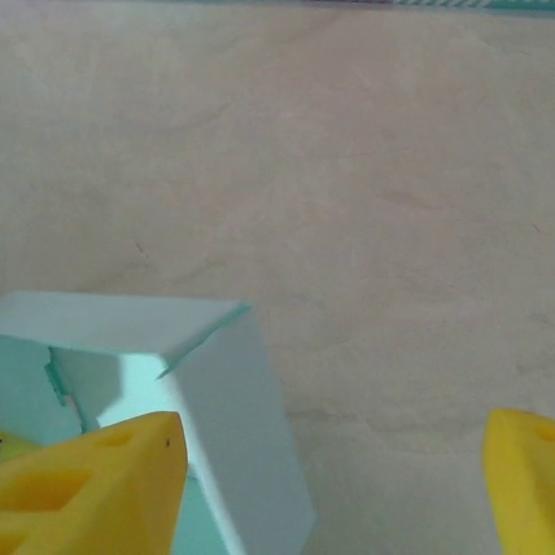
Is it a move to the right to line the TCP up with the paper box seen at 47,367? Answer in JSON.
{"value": false}

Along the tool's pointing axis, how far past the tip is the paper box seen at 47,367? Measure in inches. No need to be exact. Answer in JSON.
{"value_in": 5}

